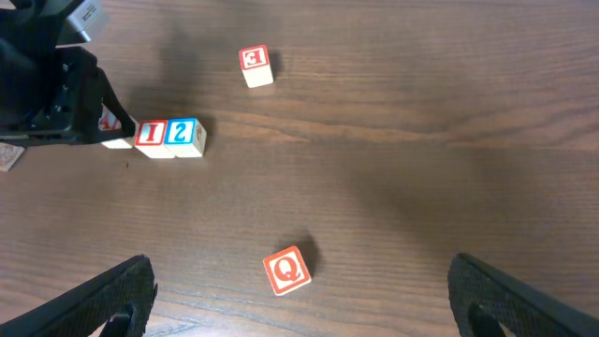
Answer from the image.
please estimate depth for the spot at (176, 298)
26.9 centimetres

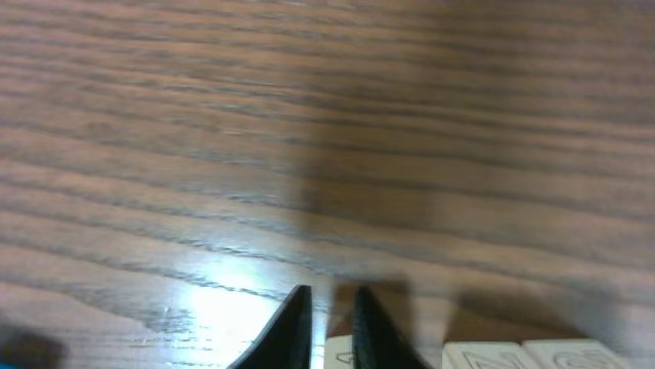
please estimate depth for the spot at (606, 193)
12.3 centimetres

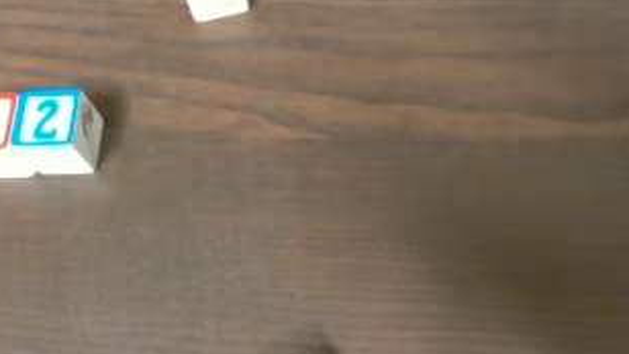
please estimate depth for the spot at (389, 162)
30.9 centimetres

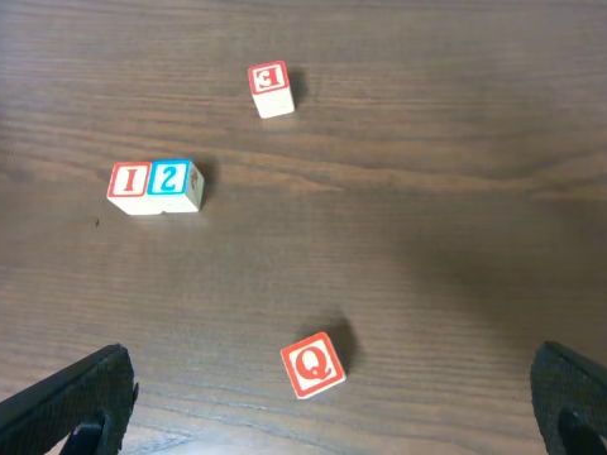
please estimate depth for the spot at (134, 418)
27.4 centimetres

